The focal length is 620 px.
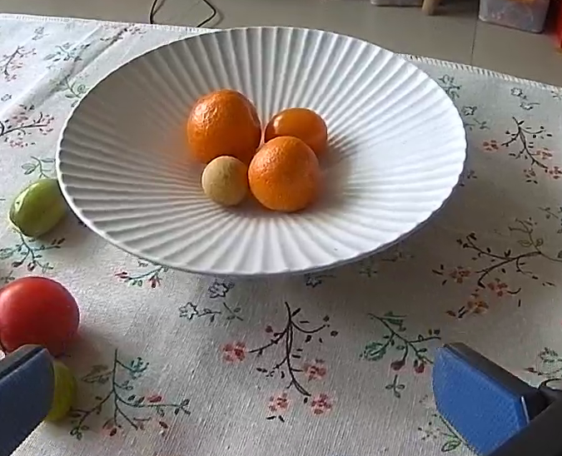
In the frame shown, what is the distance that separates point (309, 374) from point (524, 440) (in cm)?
18.8

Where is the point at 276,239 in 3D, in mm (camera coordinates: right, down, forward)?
(-2, 5, 279)

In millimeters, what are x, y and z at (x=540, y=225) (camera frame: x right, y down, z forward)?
(143, 0, 320)

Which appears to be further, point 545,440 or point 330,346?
point 330,346

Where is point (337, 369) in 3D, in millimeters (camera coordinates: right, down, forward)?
(25, 60, 261)

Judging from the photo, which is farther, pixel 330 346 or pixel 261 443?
pixel 330 346

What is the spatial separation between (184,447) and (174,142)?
0.176 metres

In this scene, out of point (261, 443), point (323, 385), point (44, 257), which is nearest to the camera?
point (261, 443)

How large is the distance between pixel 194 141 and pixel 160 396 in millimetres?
138

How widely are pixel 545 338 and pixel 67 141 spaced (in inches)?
10.00

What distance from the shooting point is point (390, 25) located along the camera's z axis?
117.2 centimetres

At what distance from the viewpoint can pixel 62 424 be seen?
9.40 inches

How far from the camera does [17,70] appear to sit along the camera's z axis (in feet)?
1.473

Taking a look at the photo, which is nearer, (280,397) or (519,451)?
(519,451)

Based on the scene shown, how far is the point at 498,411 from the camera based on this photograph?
4.08 inches

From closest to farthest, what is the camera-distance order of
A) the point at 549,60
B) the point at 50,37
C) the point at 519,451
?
1. the point at 519,451
2. the point at 50,37
3. the point at 549,60

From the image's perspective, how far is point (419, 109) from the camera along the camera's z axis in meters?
0.332

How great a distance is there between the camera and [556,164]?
355mm

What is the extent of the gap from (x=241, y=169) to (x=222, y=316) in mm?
76

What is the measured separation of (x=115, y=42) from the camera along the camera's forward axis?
1.531 ft

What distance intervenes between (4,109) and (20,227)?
14.2cm

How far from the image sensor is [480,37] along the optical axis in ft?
3.734

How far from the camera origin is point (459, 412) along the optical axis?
0.392 feet
